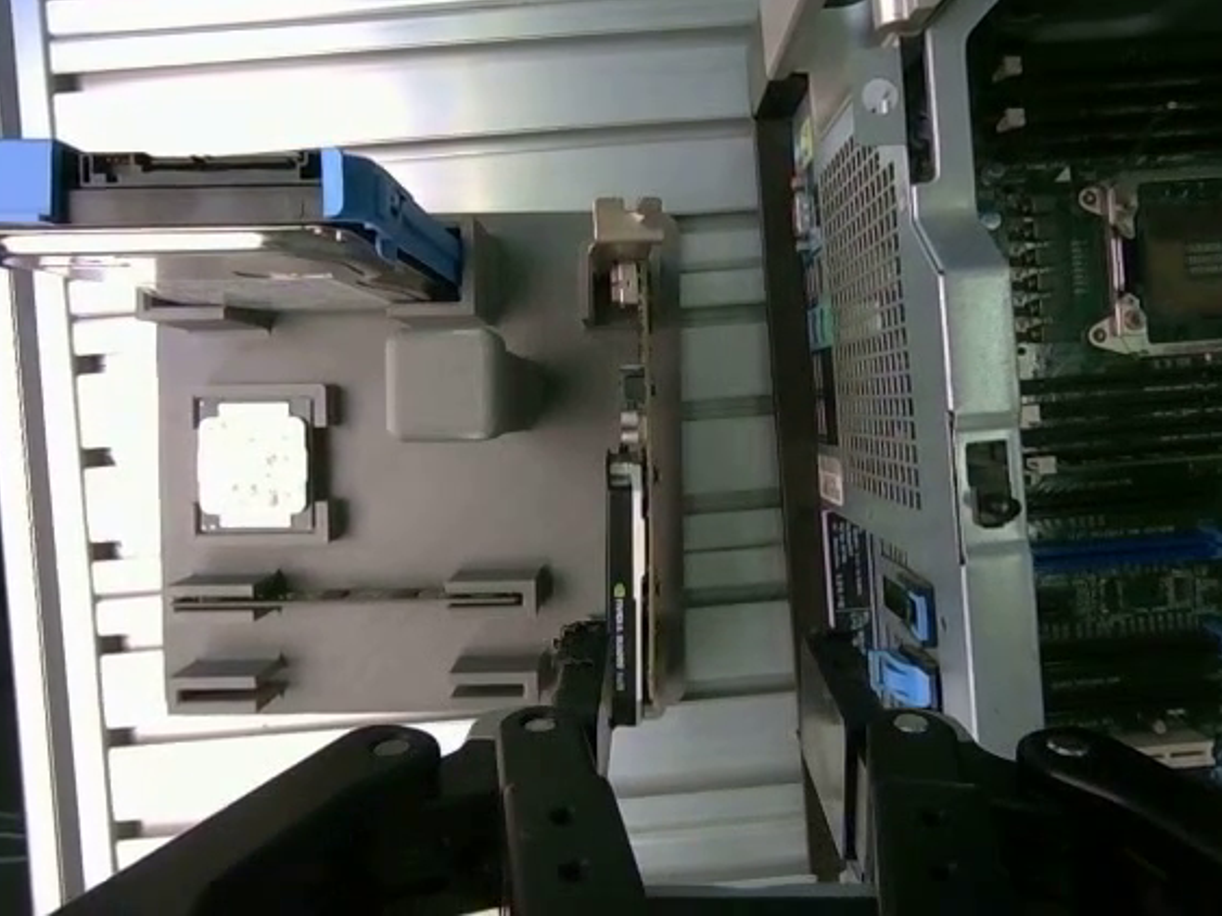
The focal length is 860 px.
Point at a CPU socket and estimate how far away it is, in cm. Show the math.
Position in the image: (1210, 259)
Edges: (1195, 170), (1207, 350)
Apparent span = sqrt((1207 - 1195)**2 + (350 - 170)**2) = 180 px
Real span ~ 7.3 cm
Depth = focal length * real span / apparent span = 860 * 7.3 / 180 = 34.9 cm
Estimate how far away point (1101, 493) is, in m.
0.34
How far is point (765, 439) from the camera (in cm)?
36.5
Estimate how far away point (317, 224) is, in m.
0.21
